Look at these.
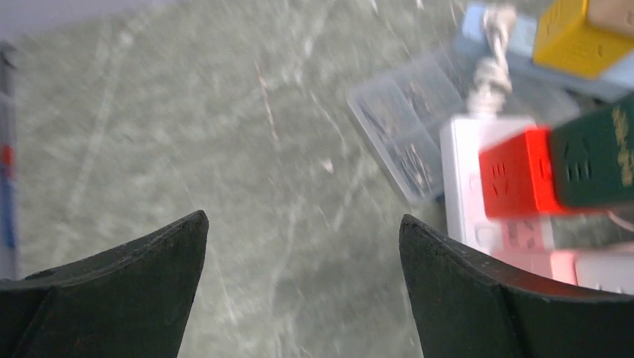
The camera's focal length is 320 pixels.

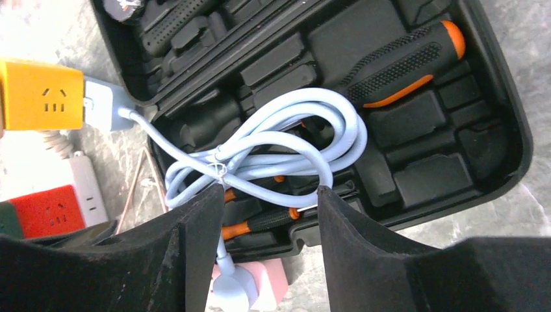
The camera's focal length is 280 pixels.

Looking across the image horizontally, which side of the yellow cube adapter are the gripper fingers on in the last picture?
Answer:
right
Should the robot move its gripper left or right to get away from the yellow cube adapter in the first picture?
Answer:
left
